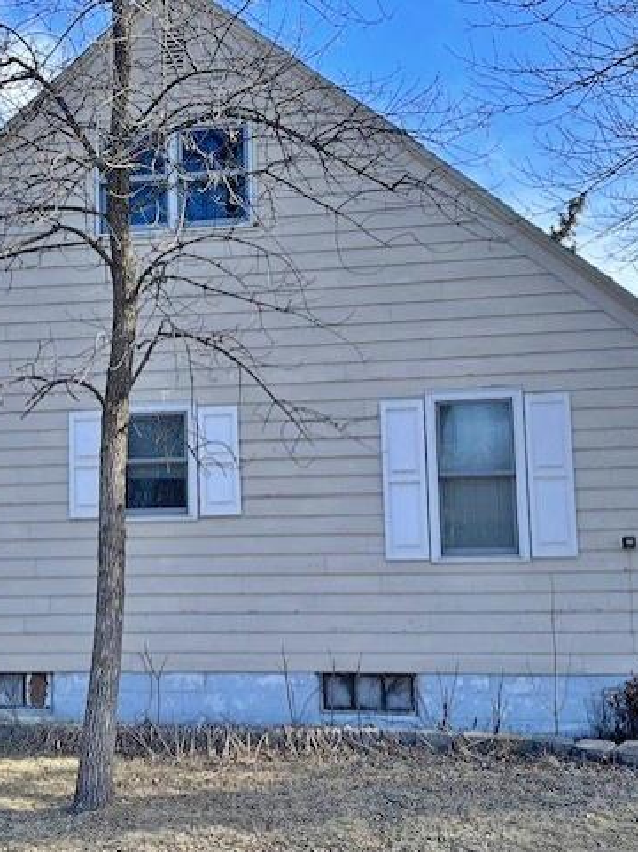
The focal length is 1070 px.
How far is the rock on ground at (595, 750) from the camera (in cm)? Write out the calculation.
Edge pixels: (574, 747), (615, 751)
Real size ~ 28.5 cm
Apparent size = sqrt((615 - 574)**2 + (751 - 747)**2) = 41 px
Distance = focal length * real size / apparent size = 1070 * 28.5 / 41 = 743.8 cm
